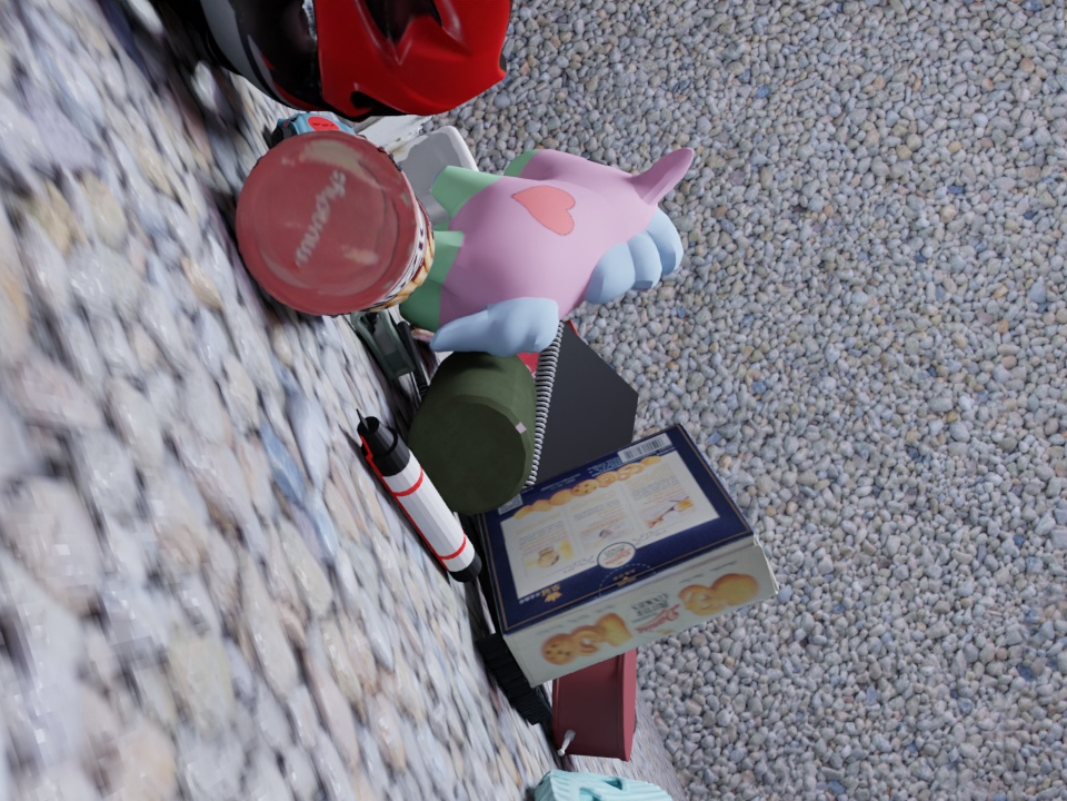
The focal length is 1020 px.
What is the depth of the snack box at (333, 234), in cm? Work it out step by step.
Endpoints: (235, 233), (433, 233)
Physical size ≈ 8.8 cm
Size in pixels = 433 - 235 = 198 px
Depth = focal length * physical size / size in pixels = 1020 * 8.8 / 198 = 45.3 cm
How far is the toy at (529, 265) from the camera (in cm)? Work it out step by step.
Endpoints: (402, 312), (692, 151)
Physical size ≈ 21.6 cm
Size in pixels = sqrt((692 - 402)^2 + (312 - 151)^2) = 332 px
Depth = focal length * physical size / size in pixels = 1020 * 21.6 / 332 = 66.4 cm
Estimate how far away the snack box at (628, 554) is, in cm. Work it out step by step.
Endpoints: (501, 636), (752, 529)
Physical size ≈ 15.9 cm
Size in pixels = sqrt((752 - 501)^2 + (636 - 529)^2) = 273 px
Depth = focal length * physical size / size in pixels = 1020 * 15.9 / 273 = 59.4 cm
